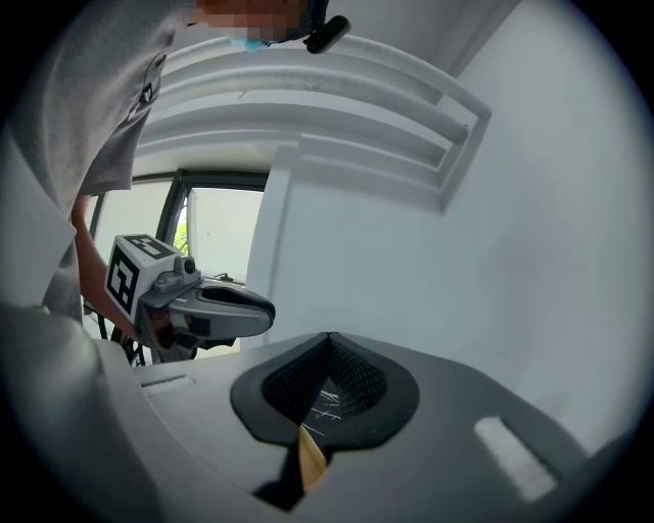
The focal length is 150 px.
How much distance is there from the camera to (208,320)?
0.370 feet

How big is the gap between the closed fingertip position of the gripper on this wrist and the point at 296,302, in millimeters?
625

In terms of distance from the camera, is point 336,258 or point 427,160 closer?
point 336,258

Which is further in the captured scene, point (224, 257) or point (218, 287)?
point (224, 257)

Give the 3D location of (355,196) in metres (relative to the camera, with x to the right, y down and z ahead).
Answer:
(0.140, -0.333, 0.786)

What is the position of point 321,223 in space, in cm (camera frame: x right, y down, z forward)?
(-3.8, -17.6, 74.9)

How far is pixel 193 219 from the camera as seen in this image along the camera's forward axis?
1024 millimetres

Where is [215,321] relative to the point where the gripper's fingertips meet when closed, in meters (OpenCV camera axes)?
(-0.096, 0.004, 0.009)

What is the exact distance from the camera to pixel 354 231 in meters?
0.77

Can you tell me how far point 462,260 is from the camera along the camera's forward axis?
2.202 ft

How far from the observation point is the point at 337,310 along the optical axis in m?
0.71

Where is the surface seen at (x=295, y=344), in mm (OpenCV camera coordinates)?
(-21, 56, 91)

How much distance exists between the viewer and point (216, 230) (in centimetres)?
107.7

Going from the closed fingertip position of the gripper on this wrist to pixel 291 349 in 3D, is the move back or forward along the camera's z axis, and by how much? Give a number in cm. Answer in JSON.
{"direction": "back", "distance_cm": 2.3}

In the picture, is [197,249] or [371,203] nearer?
[371,203]

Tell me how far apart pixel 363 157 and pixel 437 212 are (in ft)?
1.92

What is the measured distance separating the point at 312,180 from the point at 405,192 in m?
0.55

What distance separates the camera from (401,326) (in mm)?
740

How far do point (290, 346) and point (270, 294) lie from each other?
2.120 feet

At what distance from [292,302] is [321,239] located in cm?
33.1

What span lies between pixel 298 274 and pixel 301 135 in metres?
0.81

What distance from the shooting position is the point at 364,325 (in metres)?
0.72

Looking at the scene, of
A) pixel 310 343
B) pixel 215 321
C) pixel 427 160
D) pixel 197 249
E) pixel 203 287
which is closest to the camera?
pixel 310 343

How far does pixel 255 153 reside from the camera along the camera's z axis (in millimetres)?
770

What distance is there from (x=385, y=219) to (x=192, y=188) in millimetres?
1427

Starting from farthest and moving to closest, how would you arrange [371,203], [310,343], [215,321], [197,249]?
[197,249], [371,203], [215,321], [310,343]

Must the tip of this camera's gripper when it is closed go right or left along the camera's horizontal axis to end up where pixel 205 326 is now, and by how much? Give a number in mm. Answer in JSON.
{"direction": "left", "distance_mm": 105}
